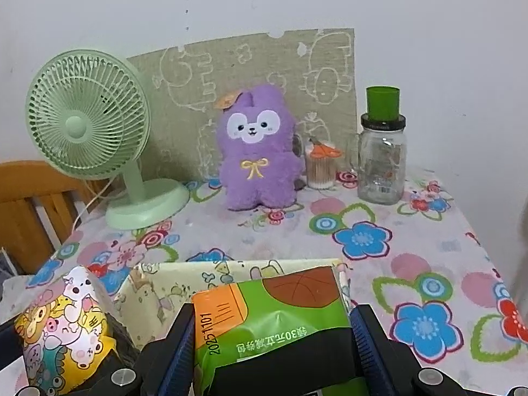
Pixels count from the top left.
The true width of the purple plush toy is 0.122 m.
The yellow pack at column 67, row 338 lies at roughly 0.108 m from the camera.
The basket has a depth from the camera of 0.298 m.
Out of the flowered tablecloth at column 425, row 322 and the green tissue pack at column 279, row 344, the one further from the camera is the flowered tablecloth.
